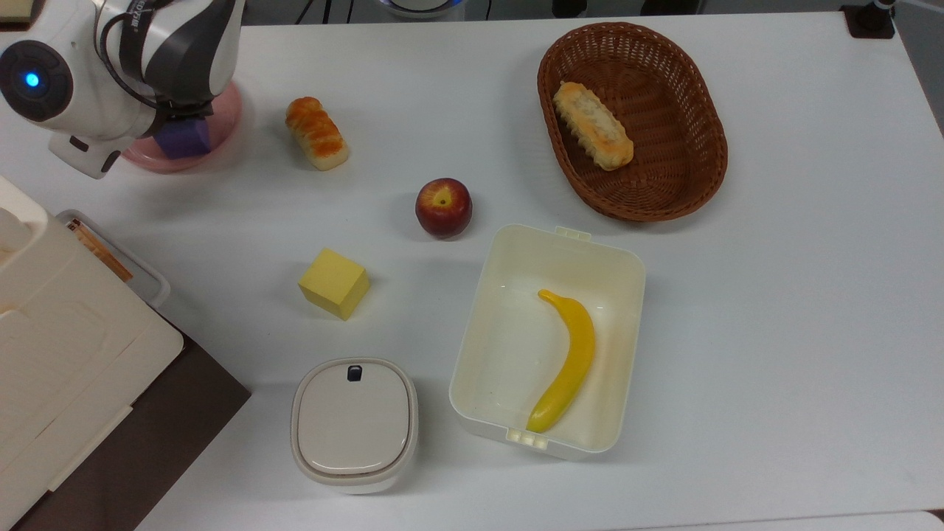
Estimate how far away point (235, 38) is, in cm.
66.5
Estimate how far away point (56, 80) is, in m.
0.59
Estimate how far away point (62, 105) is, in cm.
59.8
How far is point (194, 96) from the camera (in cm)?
66.3
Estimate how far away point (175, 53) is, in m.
0.62
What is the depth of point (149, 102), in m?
0.74
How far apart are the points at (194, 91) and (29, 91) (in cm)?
13.8
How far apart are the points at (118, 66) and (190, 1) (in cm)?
9.8
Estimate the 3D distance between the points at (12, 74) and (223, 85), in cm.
17.8
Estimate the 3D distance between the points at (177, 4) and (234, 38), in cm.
5.9
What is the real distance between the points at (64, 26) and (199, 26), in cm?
11.5
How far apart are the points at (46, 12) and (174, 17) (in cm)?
10.9
